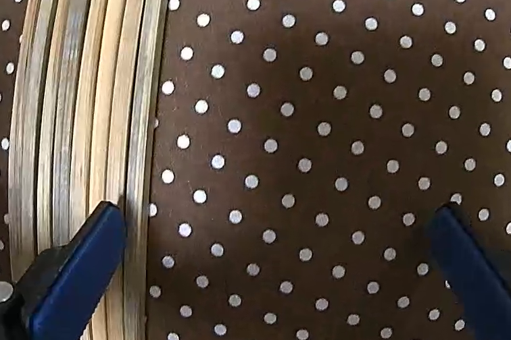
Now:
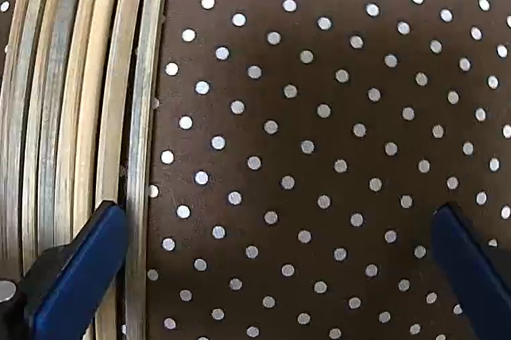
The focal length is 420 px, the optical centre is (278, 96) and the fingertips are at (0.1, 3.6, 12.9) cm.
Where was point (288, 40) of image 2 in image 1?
[302, 23]
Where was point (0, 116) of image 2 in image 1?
[15, 105]
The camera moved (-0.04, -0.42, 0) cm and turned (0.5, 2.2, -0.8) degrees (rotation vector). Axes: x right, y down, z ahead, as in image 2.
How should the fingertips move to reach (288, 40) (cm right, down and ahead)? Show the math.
Match in image 1: (302, 23)
Lens distortion: small
Corrected for the turn = (302, 23) rotated by (-0.5, -2.2, 0.8) degrees = (287, 27)
Parallax in y = 27 - 40 = -13 px
Pixels from centre = 27 - 96 = -69 px
Depth = (focal length × move down - pixels from centre × move ahead) / parallax = (420 × (-0.42) - (-69) × 0) / (-13) = (-176.4 - 0) / (-13) = -176.4 / (-13) = 13.6 cm
Right of the camera = (x - centre x) × depth / focal length = (288 - 278) × 13.6 / 420 = 0.3 cm
Down from the camera = (y - centre y) × depth / focal length = (40 - 96) × 13.6 / 420 = -1.8 cm
Offset = (right, down, depth) - fingertips = (0.3, -1.8, 13.6) - (0.1, 3.6, 12.9) = (0.2, -5.4, 0.7) cm
Between the fingers? no
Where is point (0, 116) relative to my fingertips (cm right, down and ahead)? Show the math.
Match in image 1: (15, 105)
Lens distortion: too large to triangulate
Depth ≈ 11.8 cm
Right of the camera ≈ -9.3 cm
Down from the camera ≈ 0.7 cm
Offset = (right, down, depth) - fingertips = (-9.3, 0.7, 11.8) - (0.1, 3.6, 12.9) = (-9.4, -2.9, -1.1) cm
Between the fingers? no
